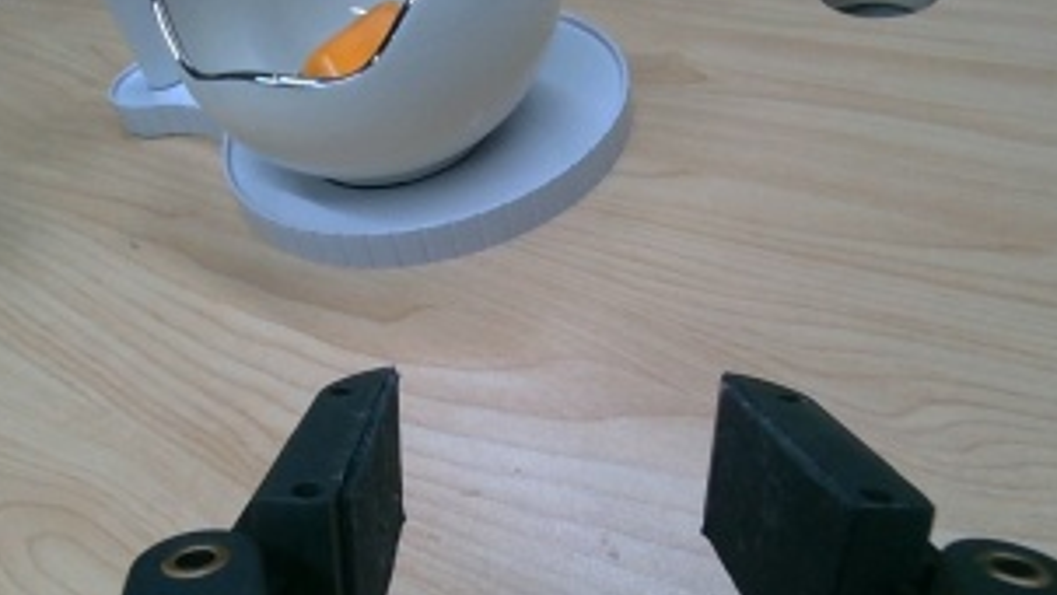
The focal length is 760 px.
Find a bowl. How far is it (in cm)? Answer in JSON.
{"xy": [358, 82], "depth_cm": 22.0}
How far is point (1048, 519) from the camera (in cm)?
17.8
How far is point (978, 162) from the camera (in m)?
0.26
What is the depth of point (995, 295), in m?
0.22
